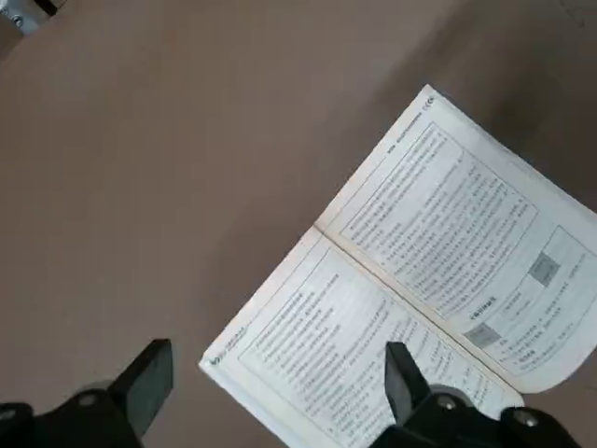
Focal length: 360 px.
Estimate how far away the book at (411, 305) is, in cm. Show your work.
Actual size ≈ 23.7 cm
Edge pixels: (314, 225), (521, 396)
Apparent size = √((521 − 314)² + (396 − 225)²) = 268 px
Distance = focal length × actual size ÷ apparent size = 360 × 23.7 ÷ 268 = 31.8 cm
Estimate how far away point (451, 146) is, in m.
0.33
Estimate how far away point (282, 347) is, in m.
0.29
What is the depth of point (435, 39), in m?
0.35
